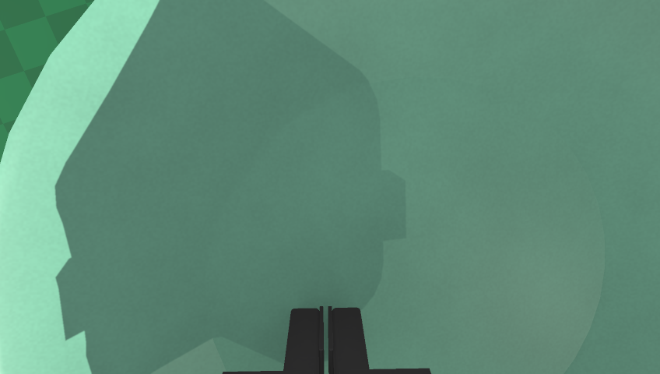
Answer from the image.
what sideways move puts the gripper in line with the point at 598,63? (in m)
right by 0.061 meters

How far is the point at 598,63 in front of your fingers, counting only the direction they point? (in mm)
6 millimeters

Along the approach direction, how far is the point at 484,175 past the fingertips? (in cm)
0.9 centimeters

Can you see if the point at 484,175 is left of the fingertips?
nope

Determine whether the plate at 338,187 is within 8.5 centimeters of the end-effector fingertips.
yep

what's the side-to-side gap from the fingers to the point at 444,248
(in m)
right by 0.030 meters

